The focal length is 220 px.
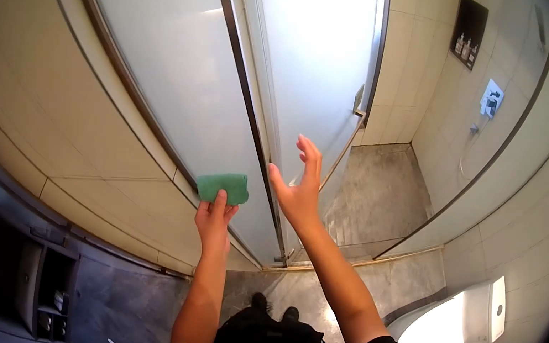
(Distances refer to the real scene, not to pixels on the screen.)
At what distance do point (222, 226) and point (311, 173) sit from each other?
191mm

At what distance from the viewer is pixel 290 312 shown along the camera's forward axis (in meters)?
1.229

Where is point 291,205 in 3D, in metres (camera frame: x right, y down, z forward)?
(0.028, 0.055, 0.358)

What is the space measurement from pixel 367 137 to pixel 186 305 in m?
1.897

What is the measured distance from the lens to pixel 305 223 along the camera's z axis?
36.0 centimetres

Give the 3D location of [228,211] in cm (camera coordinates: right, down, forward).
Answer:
(-9.6, 8.6, 44.8)

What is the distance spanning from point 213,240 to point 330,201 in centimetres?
136.3

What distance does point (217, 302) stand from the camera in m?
0.354

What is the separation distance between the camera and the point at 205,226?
396 millimetres

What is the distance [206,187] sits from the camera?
40.4 cm

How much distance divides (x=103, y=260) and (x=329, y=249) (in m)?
1.819

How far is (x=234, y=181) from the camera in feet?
1.341

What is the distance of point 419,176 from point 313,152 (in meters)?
1.782

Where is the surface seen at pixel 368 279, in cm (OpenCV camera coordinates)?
(68.5, 78.0, 132.6)

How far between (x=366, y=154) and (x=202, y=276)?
6.188ft

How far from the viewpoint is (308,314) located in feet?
4.131

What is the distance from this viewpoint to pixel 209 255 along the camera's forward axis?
369 millimetres

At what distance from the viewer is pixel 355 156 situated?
6.361 ft
